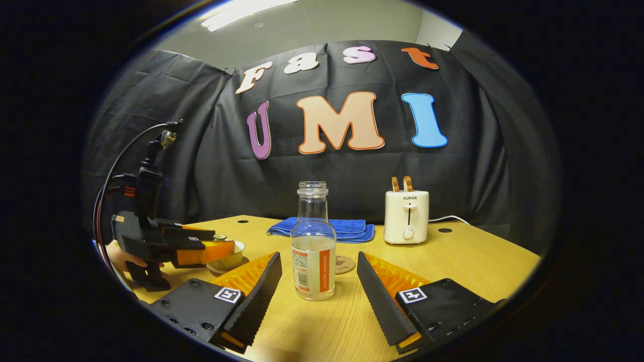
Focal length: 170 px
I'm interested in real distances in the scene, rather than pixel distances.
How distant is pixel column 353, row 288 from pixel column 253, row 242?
34.4 cm

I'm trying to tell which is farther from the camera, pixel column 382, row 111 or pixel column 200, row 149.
pixel column 200, row 149

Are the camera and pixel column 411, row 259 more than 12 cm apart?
yes

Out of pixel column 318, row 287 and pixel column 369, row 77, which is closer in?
pixel column 318, row 287

